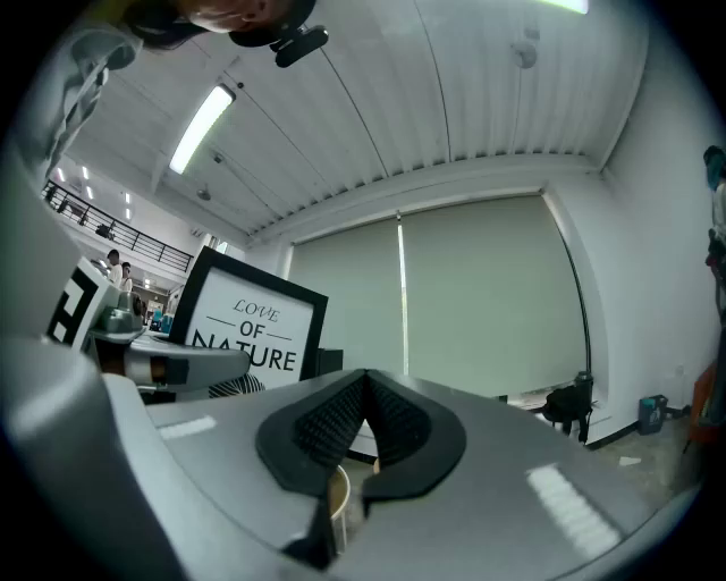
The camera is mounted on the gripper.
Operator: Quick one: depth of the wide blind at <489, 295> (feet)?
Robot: 4.3
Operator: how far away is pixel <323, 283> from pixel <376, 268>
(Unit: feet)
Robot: 2.3
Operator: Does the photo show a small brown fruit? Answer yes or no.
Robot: No
